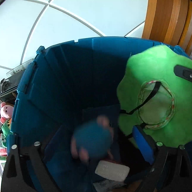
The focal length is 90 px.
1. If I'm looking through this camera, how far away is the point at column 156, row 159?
approx. 4.6 centimetres
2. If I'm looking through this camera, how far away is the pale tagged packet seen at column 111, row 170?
approx. 16.9 centimetres
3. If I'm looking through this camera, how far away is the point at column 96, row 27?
approx. 33.7 centimetres
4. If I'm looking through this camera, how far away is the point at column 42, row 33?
approx. 30.1 centimetres
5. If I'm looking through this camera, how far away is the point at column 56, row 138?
approx. 8.8 centimetres
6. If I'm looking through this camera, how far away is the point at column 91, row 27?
approx. 33.3 centimetres
